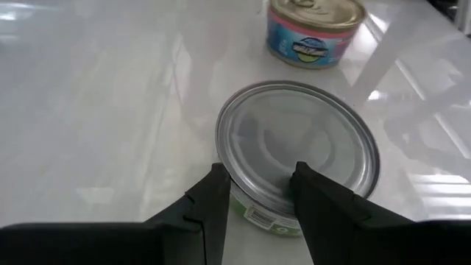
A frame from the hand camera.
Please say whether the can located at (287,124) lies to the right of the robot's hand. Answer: Yes.
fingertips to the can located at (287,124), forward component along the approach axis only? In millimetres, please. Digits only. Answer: 26
